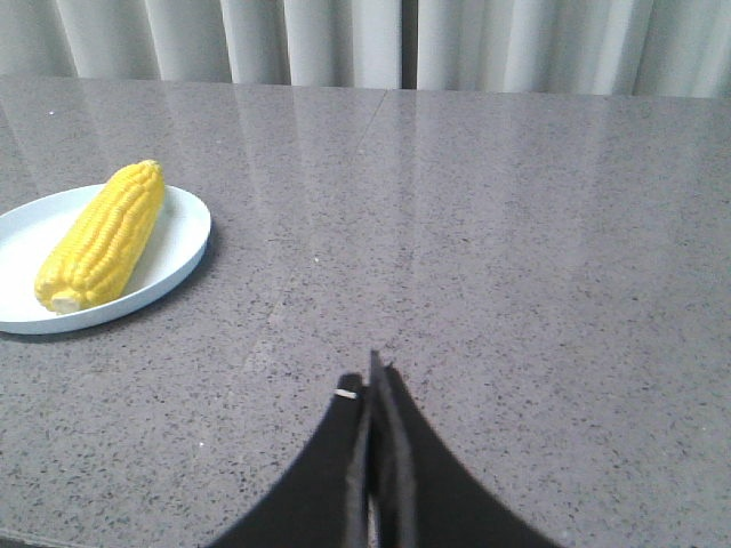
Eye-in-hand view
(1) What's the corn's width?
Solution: 53 millimeters wide.
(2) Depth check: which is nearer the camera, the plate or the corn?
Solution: the corn
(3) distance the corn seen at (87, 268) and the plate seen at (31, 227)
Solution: The distance is about 144 millimeters.
